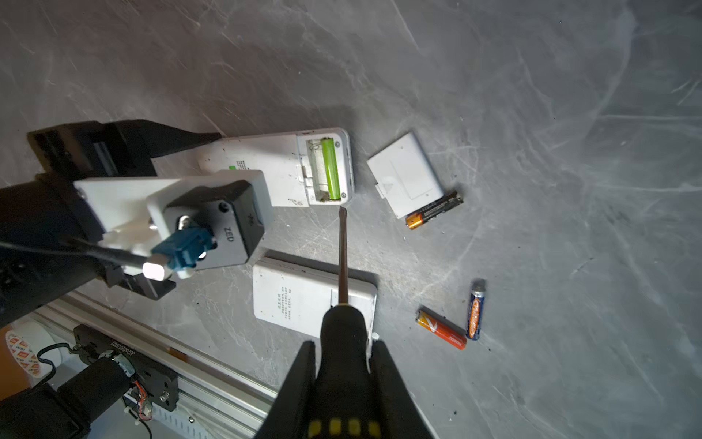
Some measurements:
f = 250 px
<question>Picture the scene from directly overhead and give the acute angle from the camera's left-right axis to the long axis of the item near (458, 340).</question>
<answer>approximately 25 deg</answer>
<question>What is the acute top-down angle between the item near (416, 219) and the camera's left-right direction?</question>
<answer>approximately 34 deg</answer>
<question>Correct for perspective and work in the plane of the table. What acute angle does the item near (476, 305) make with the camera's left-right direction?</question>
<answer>approximately 88 deg</answer>
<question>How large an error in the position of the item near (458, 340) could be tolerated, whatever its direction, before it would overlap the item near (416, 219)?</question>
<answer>approximately 7.1 centimeters</answer>
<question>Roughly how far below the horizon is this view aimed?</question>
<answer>approximately 67 deg</answer>
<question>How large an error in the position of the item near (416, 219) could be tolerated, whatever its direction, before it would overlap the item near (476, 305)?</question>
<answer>approximately 6.1 centimeters</answer>
